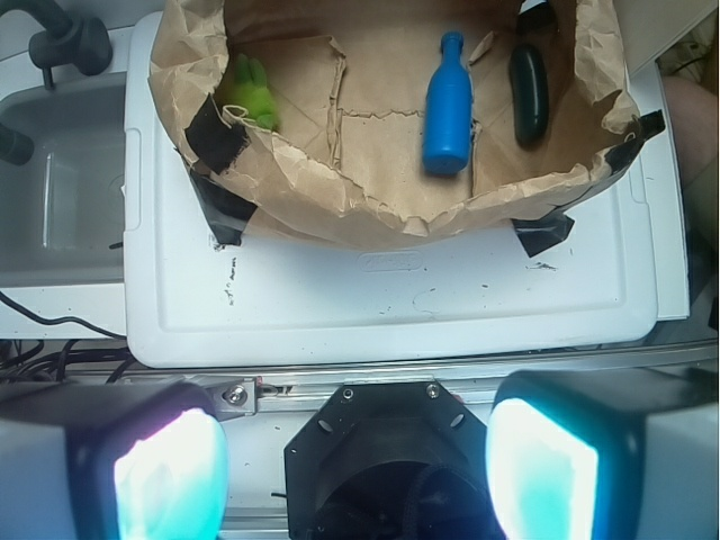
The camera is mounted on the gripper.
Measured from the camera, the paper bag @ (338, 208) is 0.155 metres away.
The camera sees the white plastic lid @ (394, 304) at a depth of 0.271 metres.
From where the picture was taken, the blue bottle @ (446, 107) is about 0.254 metres away.
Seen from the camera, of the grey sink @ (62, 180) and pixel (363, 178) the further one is the grey sink @ (62, 180).
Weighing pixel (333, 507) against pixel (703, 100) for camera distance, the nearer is pixel (333, 507).
